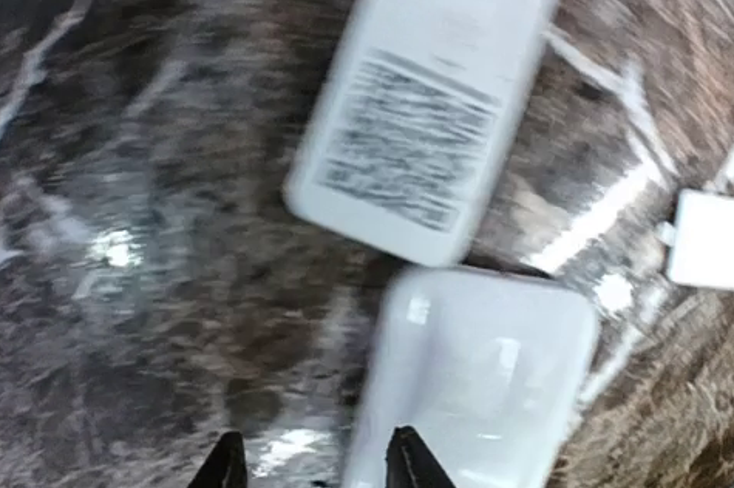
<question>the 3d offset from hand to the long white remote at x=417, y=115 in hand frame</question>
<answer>Right by 18 millimetres, up by 57 millimetres, forward by 31 millimetres.</answer>
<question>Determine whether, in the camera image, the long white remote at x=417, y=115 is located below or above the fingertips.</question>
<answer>Above.</answer>
